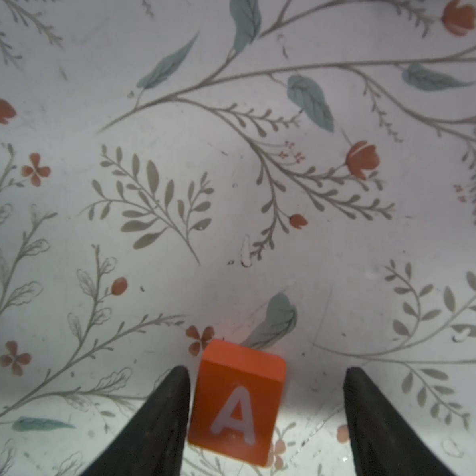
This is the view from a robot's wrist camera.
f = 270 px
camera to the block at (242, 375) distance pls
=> Approximately 90 millimetres.
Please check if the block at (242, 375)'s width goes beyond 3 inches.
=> nope
